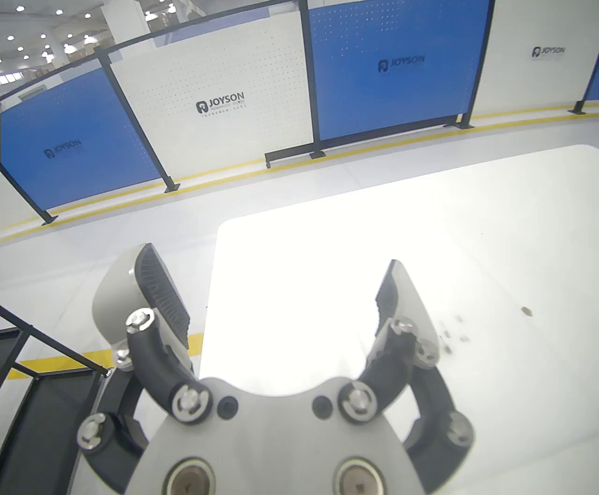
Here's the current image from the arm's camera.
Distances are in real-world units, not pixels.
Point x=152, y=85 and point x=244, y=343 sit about 2.09m from each other.
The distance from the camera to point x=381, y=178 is 1.69m.
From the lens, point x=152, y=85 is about 1.59m away.
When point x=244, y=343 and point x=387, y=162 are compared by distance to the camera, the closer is point x=244, y=343.
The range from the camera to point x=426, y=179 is 0.49m.
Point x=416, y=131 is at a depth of 2.10m.
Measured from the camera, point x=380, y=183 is 1.65m away.
